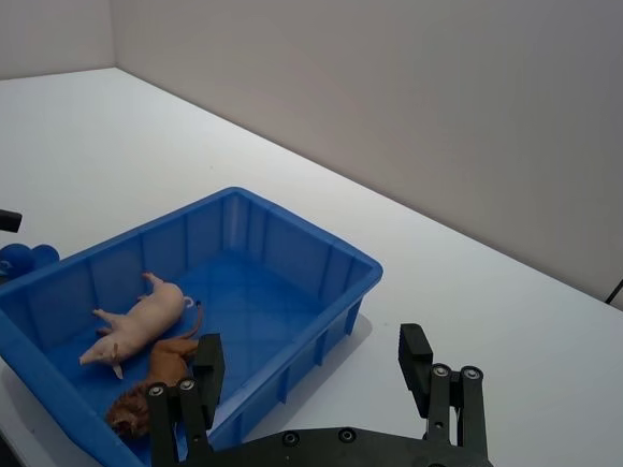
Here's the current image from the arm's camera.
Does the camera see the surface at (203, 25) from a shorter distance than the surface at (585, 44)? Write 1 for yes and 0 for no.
0
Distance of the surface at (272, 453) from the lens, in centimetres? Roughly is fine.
Around 11 cm.
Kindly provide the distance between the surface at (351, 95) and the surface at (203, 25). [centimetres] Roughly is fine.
I get 31 cm.
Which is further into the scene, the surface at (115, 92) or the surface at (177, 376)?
The surface at (115, 92), by depth.
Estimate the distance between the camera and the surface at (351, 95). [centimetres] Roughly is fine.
I'd estimate 60 cm.
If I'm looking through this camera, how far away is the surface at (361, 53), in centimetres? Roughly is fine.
It's 56 cm away.
